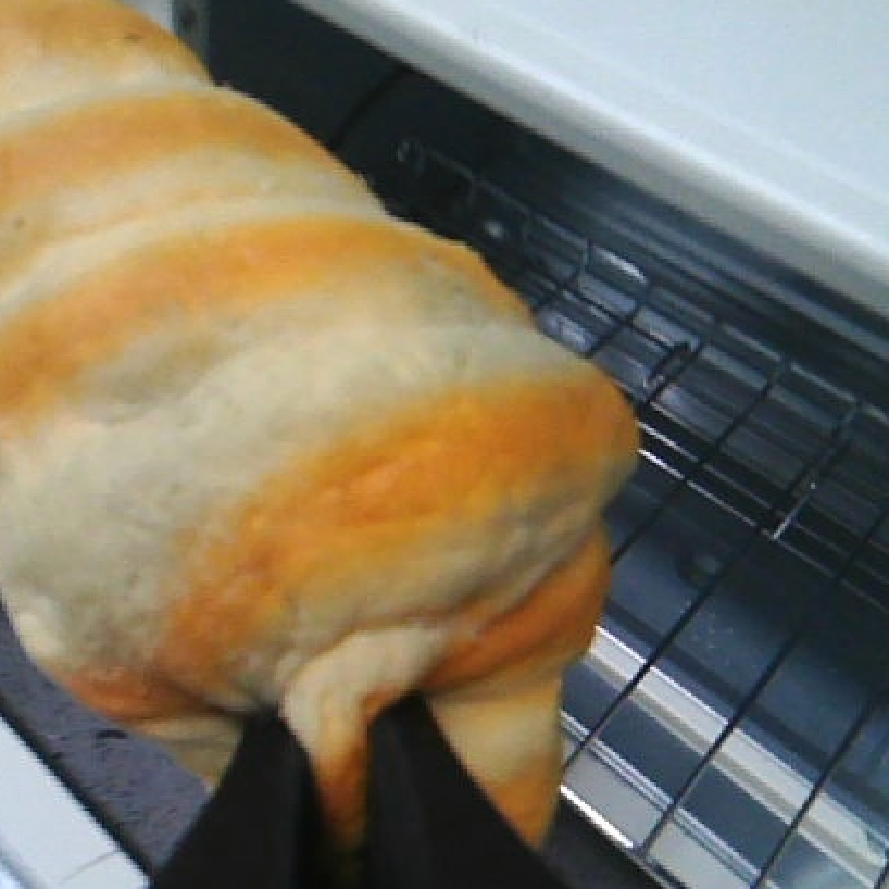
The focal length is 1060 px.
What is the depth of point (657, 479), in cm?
36.7
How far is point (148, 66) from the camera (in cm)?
14.9
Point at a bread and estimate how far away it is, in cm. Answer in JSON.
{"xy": [301, 466], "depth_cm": 10.7}
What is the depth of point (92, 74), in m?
0.14
